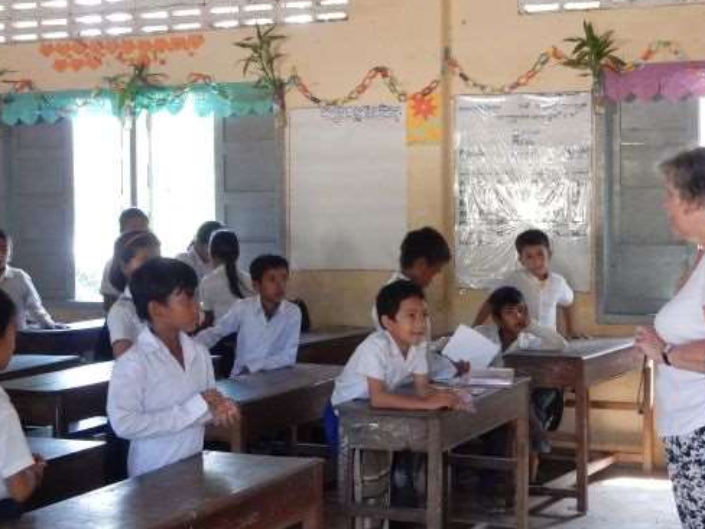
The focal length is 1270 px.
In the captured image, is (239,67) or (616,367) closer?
(616,367)

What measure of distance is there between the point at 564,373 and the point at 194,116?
344cm

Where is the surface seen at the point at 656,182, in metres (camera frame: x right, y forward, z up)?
(1.64, 6.79, 0.44)

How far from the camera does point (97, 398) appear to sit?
4.93 metres

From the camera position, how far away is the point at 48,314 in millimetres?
8160

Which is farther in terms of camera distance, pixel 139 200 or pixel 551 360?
pixel 139 200

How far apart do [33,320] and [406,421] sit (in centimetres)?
388

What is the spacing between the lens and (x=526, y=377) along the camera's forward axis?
5085 millimetres

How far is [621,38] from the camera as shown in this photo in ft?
22.3

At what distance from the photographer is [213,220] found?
25.8 ft

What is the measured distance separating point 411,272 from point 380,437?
1.28m

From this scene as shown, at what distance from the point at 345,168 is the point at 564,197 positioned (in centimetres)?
134

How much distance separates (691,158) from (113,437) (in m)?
2.19

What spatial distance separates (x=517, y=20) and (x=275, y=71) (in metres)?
1.56

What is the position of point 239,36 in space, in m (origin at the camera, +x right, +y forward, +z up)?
(-0.71, 7.82, 1.41)

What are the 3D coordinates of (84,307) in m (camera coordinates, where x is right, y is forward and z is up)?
(-1.75, 8.33, -0.28)

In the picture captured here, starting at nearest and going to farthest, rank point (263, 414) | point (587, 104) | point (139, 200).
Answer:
point (263, 414), point (587, 104), point (139, 200)

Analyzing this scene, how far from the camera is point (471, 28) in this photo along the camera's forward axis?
23.4 ft

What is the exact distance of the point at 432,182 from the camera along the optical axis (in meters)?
7.24

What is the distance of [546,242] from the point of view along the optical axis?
649 centimetres

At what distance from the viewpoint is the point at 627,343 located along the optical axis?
620 centimetres

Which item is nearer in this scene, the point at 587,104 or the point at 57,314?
the point at 587,104

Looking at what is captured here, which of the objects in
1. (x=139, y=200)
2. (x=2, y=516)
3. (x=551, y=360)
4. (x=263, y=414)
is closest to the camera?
(x=2, y=516)
